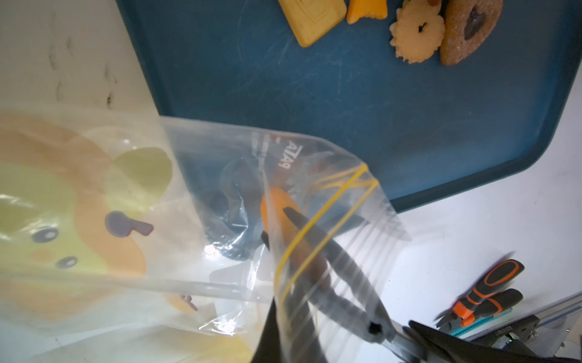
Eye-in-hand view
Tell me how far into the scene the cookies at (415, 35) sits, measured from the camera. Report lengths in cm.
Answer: 15.0 centimetres
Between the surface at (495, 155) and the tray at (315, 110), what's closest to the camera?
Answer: The tray at (315, 110)
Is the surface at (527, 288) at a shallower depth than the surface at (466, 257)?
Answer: No
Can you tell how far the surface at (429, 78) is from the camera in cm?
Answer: 17.1 centimetres
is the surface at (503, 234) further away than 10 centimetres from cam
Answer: Yes
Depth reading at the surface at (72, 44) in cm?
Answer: 11.3 centimetres
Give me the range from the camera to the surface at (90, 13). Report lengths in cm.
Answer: 11.0 centimetres
